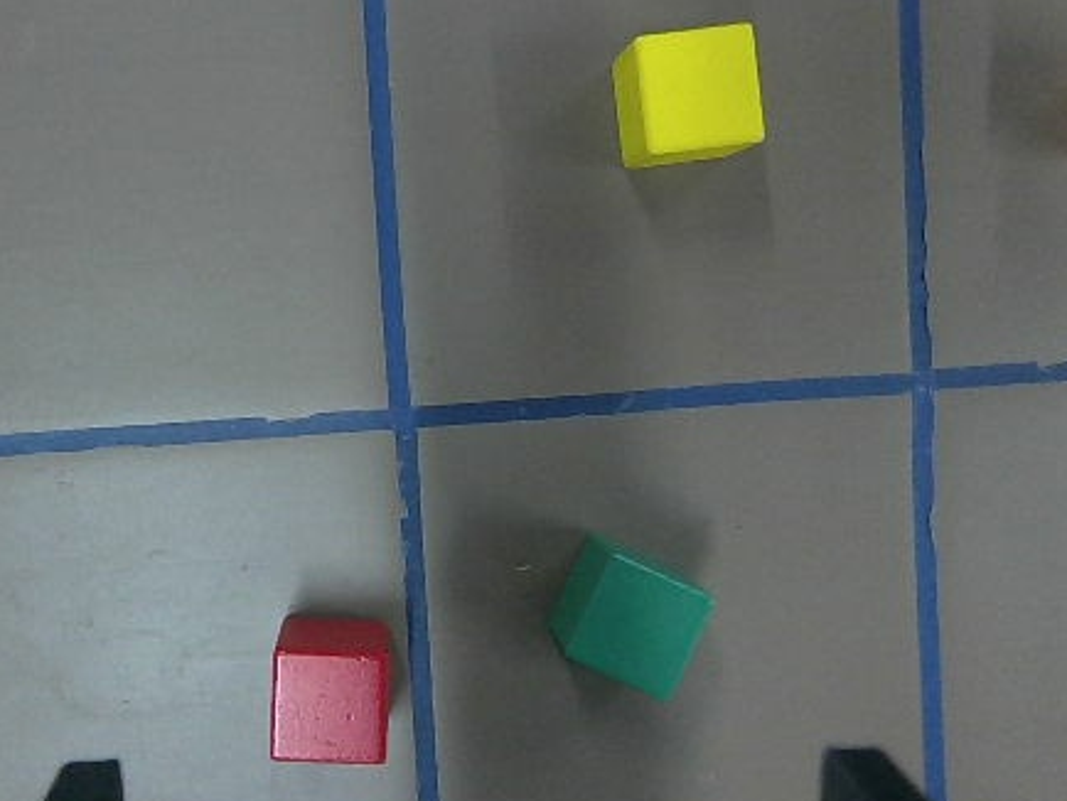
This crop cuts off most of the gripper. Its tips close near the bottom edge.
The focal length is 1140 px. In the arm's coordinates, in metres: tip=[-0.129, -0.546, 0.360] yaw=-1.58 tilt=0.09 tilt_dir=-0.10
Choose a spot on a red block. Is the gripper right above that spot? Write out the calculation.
Red block: at (333, 662)
Spot straight below the gripper: (403, 477)
Gap right in the image ≈ -0.032 m
Gap up in the image ≈ -0.070 m
Image right, in the arm's axes = (cos(yaw), sin(yaw)) = (cos(-1.58), sin(-1.58)) = (-0.009, -1.000)
Image up, in the arm's axes = (-sin(yaw), cos(yaw)) = (1.000, -0.009)
Move = gap right × image right + gap up × image up = -0.032 × (-0.009, -1.000) + (-0.070) × (1.000, -0.009) = (-0.070, 0.033) m
New position = tip + move = (-0.129, -0.546) + (-0.070, 0.033) = (-0.199, -0.513) m
Distance to move = √((-0.070)² + 0.033²) = 0.077 m
Lined up (within 0.02 m)? 0.077 ≥ 0.02, so no
